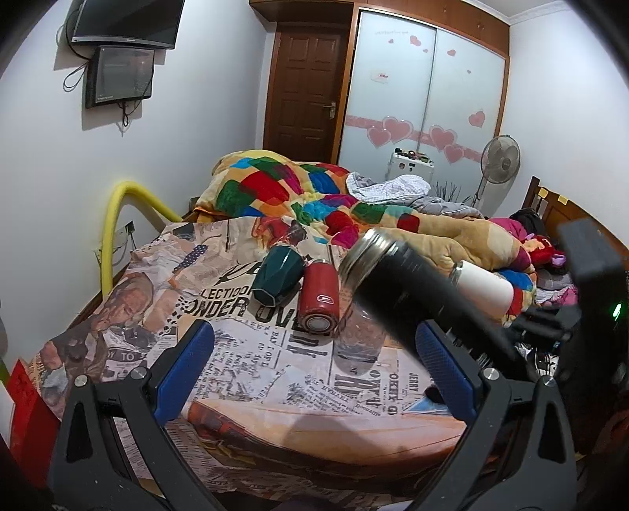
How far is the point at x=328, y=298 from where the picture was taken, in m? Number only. 0.338
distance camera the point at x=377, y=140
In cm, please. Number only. 197.6
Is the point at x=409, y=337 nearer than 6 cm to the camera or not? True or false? False.
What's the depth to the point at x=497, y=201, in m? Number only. 1.707
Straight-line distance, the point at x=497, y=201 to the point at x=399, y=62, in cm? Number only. 152.5
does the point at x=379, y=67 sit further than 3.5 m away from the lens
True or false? False.
